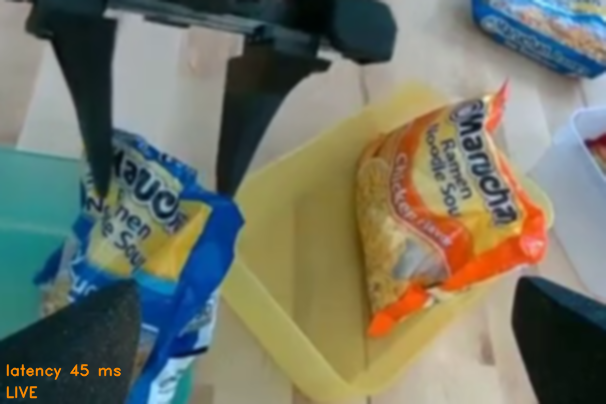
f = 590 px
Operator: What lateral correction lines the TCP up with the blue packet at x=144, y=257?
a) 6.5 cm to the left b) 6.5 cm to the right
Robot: a) 6.5 cm to the left
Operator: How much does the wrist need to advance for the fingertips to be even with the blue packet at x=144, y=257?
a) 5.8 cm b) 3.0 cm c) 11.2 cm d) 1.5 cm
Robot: c) 11.2 cm
